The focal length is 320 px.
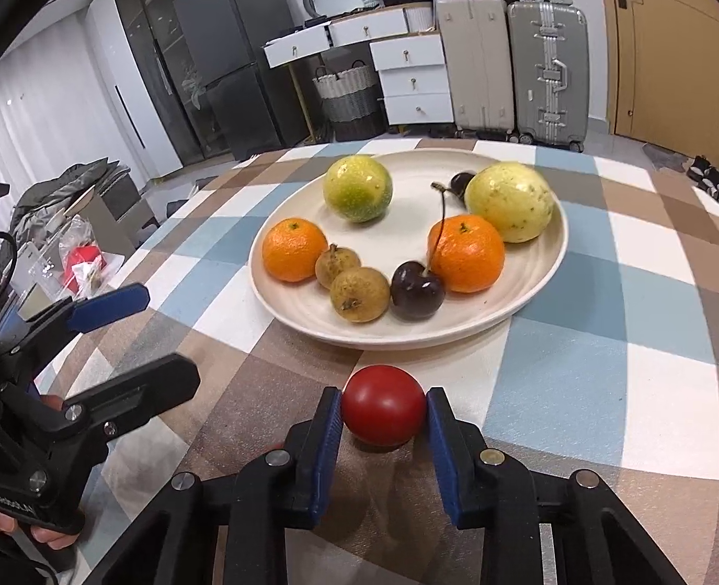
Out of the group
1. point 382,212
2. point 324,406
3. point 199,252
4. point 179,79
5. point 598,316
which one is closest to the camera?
point 324,406

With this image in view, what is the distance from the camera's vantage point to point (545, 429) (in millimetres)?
105

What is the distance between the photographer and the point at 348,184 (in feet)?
0.655

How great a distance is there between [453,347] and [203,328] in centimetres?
16.3

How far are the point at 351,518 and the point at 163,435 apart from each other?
12.2 cm

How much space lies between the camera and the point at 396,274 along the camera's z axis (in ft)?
0.498

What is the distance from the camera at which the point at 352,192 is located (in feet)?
0.657

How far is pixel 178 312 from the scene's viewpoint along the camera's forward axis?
22.7cm

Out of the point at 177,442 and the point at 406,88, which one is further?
the point at 406,88

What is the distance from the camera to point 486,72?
1.100 m

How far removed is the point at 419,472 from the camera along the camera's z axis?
0.109 m

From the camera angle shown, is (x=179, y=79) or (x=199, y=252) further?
(x=179, y=79)

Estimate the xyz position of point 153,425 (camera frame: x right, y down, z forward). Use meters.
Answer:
(-0.129, 0.077, 0.156)

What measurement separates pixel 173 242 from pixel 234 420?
27.0 cm

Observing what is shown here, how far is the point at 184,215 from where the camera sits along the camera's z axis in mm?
379

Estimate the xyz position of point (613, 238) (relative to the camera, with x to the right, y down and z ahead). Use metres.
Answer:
(0.172, -0.042, 0.167)

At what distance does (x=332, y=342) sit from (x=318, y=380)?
1.03 inches

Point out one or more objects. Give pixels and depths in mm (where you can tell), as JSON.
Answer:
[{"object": "small red tomato", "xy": [384, 405], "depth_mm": 106}, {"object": "cream plate", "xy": [483, 318]}]
